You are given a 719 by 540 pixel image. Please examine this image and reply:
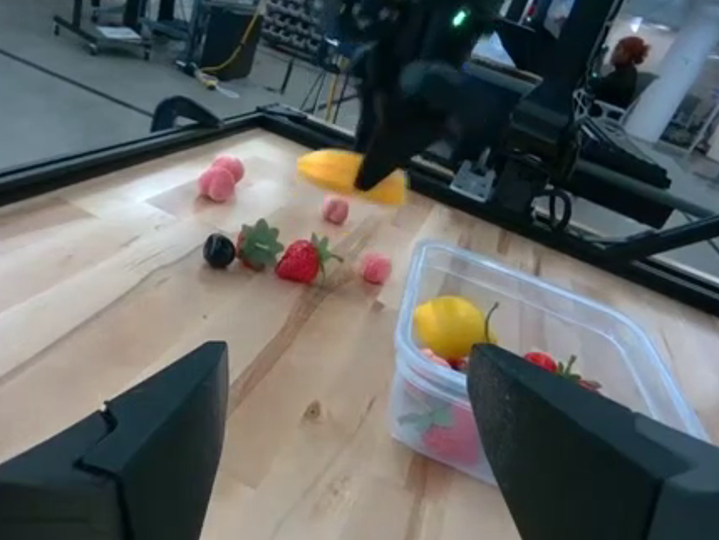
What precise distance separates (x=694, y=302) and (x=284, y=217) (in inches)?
22.09

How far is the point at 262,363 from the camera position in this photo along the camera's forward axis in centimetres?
35.1

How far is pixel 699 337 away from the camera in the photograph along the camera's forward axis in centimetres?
66.9

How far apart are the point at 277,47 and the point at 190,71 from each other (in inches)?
28.99

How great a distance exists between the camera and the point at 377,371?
15.20 inches

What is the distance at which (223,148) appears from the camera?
69.1cm

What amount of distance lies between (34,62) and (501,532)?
11.688 ft

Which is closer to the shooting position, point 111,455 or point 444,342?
point 111,455

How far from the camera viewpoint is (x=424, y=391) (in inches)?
11.06

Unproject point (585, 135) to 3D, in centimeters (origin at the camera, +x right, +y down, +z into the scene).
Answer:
(26.8, -16.1, 67.9)

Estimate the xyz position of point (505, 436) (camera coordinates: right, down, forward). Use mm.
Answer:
(24, 28, 93)

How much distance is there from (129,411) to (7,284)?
0.325 meters

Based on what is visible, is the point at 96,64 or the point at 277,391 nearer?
the point at 277,391

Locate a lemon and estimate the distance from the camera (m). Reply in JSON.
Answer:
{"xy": [448, 326], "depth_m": 0.394}

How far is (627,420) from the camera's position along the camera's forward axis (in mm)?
76

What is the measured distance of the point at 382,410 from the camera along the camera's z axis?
1.151 ft

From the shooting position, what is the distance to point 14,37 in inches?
129.22

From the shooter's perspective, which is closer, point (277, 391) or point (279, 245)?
point (277, 391)
